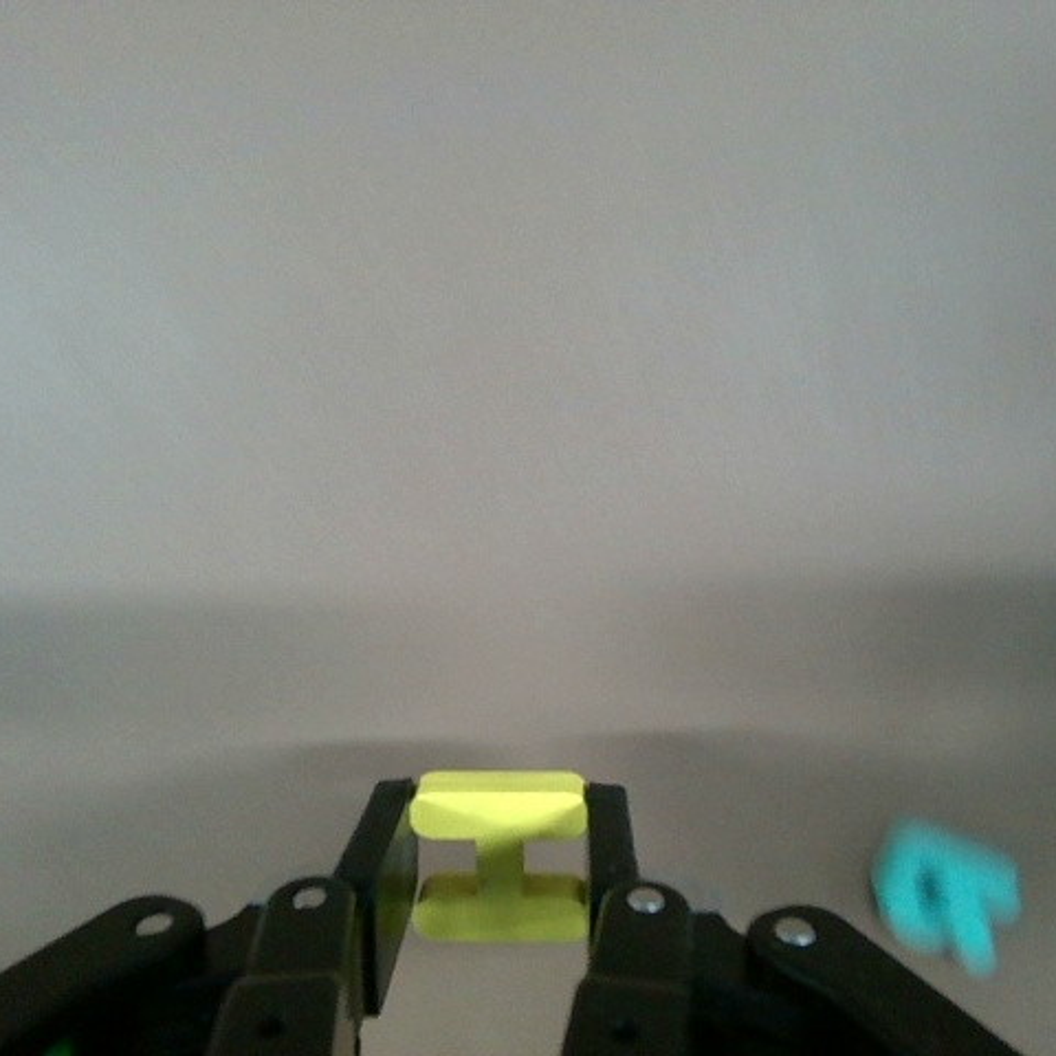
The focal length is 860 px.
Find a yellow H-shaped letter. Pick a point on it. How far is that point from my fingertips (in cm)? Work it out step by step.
Where the fingertips would meet: pixel (498, 859), depth ≈ 16.4 cm
Yellow H-shaped letter: pixel (493, 808), depth ≈ 14.8 cm
Forward = object depth - fingertip depth = 14.8 - 16.4 = -1.6 cm
Right of the fingertips ≈ 0.0 cm
Down from the fingertips ≈ -1.5 cm
Distance = √(forward² + right² + down²) = √((-1.6)² + 0.0² + (-1.5)²) = 2.2 cm
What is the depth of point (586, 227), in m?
0.21
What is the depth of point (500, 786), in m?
0.15
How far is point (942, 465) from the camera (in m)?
0.22
